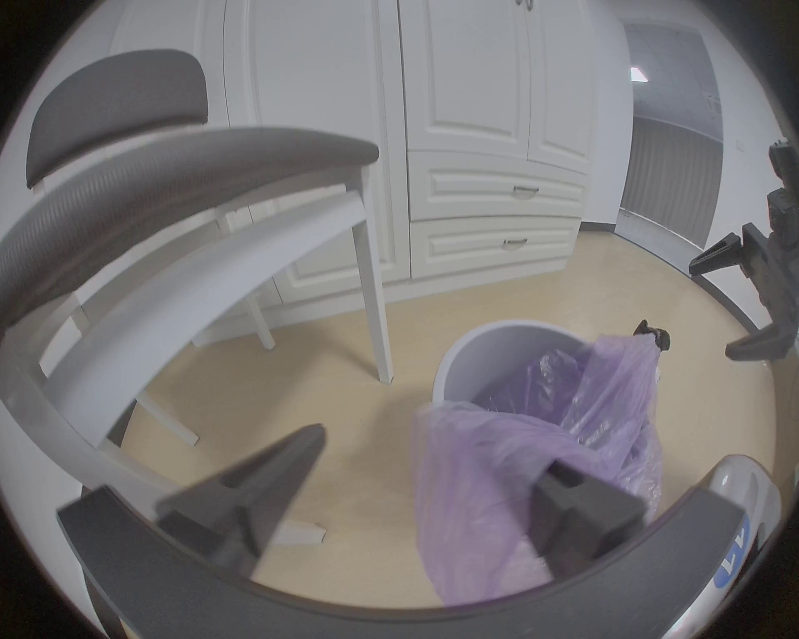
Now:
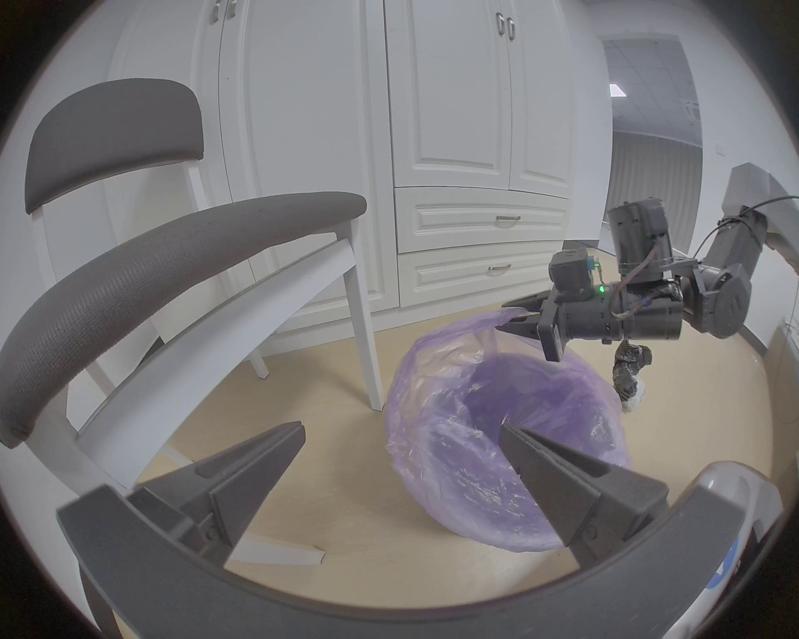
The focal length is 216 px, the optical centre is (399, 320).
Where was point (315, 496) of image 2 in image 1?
[319, 470]
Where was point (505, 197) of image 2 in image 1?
[523, 167]
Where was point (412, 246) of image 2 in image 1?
[425, 213]
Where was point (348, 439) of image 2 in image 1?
[354, 411]
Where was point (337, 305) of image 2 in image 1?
[345, 274]
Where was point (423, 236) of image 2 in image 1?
[437, 203]
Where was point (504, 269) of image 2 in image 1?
[520, 243]
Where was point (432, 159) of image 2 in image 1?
[447, 124]
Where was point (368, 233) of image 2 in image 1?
[379, 197]
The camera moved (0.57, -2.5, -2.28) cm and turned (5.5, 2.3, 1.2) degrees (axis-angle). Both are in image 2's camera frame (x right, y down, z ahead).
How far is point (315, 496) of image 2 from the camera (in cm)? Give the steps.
In image 1: (319, 470)
Lens distortion: too large to triangulate
Depth by eye ~ 31.5 cm
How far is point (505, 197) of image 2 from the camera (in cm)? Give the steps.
In image 1: (523, 167)
Lens distortion: too large to triangulate
Depth by eye ~ 60.6 cm
